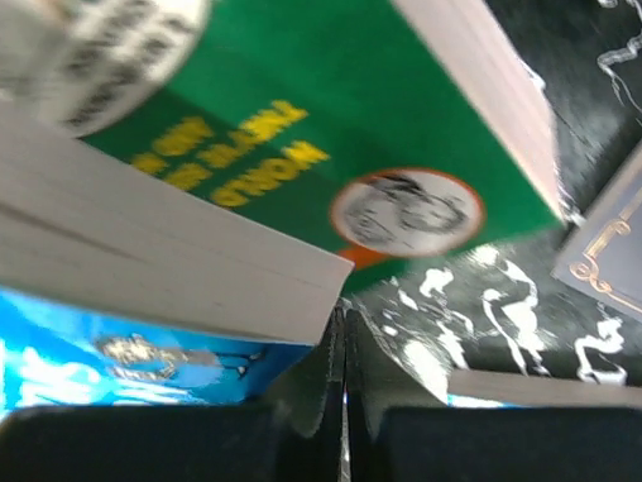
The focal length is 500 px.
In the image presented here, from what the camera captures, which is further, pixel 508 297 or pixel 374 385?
pixel 508 297

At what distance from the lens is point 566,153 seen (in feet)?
0.646

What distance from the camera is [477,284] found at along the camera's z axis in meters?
0.253

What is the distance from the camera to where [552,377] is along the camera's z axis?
27.0cm

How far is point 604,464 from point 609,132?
190mm

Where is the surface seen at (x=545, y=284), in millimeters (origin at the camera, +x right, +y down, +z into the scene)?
(111, 21, 237)

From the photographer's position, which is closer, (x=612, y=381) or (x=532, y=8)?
(x=532, y=8)

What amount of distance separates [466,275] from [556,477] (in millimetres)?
231

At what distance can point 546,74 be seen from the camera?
0.183 meters

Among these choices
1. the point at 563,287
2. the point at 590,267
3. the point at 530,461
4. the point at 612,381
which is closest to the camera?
the point at 530,461

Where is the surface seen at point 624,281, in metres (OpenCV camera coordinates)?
(0.124, 0.016, 0.194)

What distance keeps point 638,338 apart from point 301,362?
20.9cm

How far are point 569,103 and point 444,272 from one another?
10.5cm

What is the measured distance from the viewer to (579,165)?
19.7cm

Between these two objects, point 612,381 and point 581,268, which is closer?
point 581,268

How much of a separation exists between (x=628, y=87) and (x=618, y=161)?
0.097ft

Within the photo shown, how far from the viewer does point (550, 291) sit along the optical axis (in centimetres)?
23.8

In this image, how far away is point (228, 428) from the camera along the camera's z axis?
0.038m

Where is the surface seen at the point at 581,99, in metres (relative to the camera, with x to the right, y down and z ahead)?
(0.099, -0.054, 0.183)

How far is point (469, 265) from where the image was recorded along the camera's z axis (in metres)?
0.248

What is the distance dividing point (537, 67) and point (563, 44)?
0.037 feet

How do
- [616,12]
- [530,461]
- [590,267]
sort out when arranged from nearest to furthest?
[530,461] → [616,12] → [590,267]

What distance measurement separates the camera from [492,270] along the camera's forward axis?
0.244 meters
